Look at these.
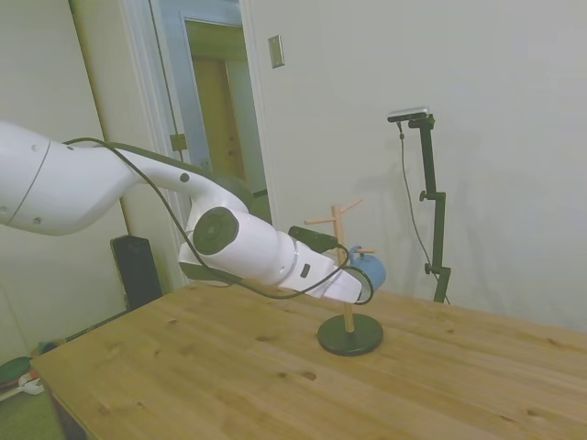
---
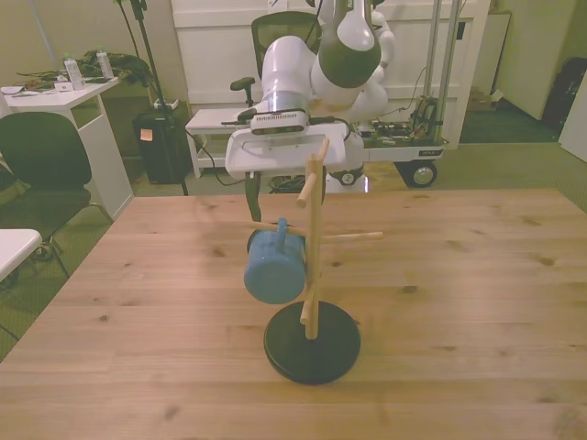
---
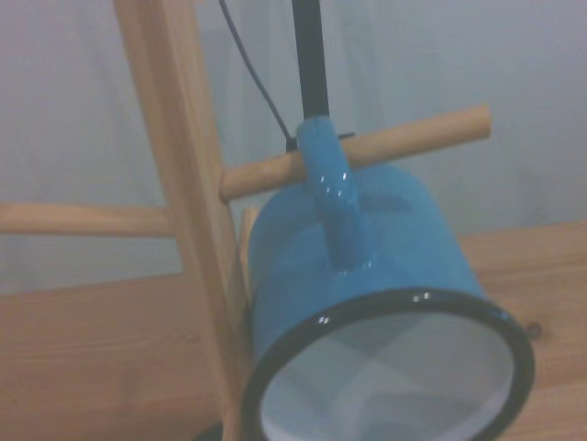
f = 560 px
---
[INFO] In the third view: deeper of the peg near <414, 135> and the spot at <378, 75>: spot at <378, 75>
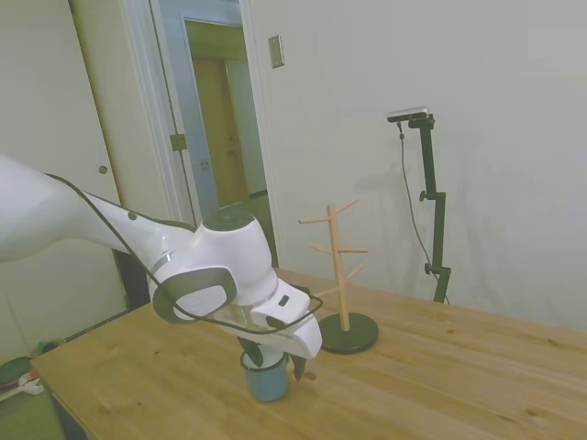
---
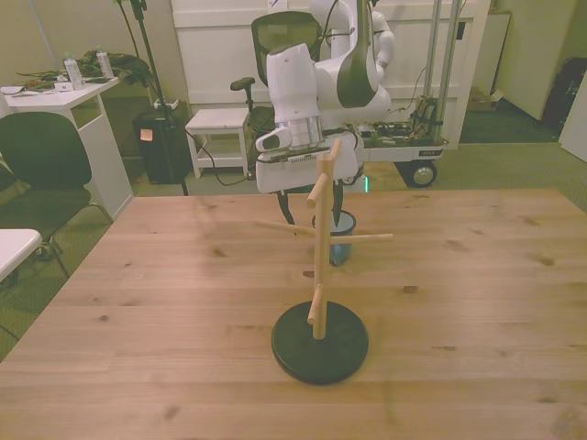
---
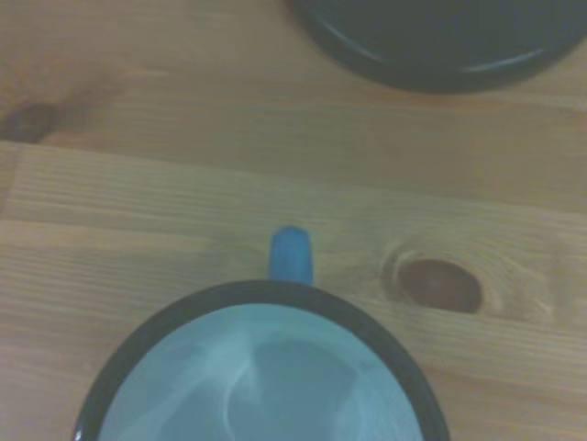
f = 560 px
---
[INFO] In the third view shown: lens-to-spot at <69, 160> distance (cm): 76.0
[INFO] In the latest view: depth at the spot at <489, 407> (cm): 20.3
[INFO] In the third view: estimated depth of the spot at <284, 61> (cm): 70.5
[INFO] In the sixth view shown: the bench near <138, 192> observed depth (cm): 24.1
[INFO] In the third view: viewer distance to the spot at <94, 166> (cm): 76.5
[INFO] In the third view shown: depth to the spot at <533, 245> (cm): 47.6
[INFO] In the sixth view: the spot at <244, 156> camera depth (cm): 24.3
